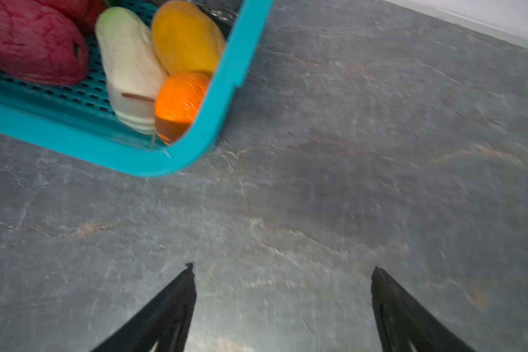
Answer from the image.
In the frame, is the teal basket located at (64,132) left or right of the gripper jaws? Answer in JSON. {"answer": "left"}
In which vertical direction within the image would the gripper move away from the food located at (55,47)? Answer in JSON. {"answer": "down"}
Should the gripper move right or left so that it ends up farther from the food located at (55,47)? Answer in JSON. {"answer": "right"}
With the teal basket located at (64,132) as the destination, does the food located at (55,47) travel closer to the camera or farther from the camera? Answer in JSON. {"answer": "closer"}
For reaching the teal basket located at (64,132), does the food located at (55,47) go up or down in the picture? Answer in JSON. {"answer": "down"}
